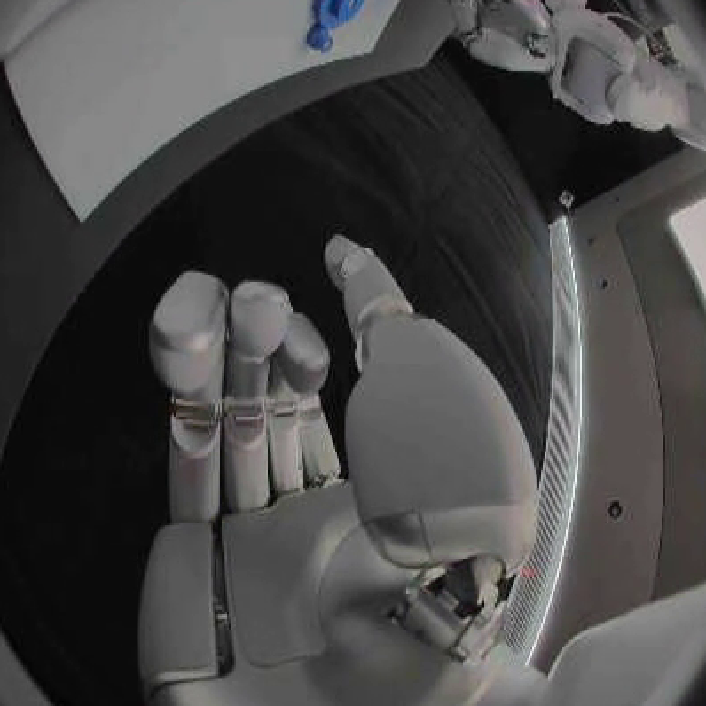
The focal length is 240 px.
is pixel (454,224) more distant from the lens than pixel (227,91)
yes
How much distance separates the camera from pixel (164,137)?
11.3 cm
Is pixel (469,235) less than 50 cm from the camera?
no
